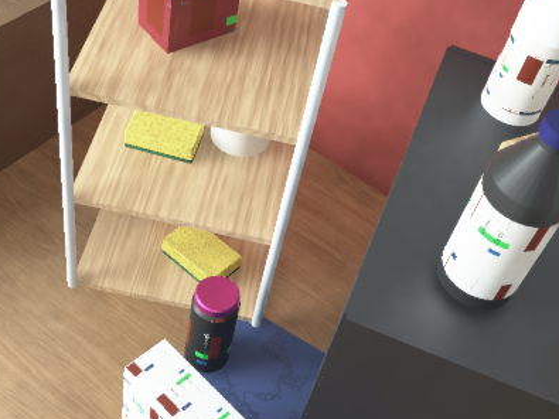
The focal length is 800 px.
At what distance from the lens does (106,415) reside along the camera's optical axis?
1.034m

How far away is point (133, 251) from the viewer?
47.37 inches

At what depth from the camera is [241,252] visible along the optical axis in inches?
48.66

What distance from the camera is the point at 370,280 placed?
2.249 ft

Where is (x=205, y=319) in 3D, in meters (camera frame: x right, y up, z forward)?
(-0.092, -0.137, 1.000)

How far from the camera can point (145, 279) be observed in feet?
3.847

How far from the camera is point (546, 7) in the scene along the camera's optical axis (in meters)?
0.771

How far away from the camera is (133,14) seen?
0.992m

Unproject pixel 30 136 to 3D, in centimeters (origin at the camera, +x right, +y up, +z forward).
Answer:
(-40.1, 11.7, 129.2)

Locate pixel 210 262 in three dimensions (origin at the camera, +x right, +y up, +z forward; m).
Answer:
(-0.102, -0.078, 1.176)

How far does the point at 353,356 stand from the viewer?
685 mm

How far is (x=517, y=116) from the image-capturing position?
85.0cm
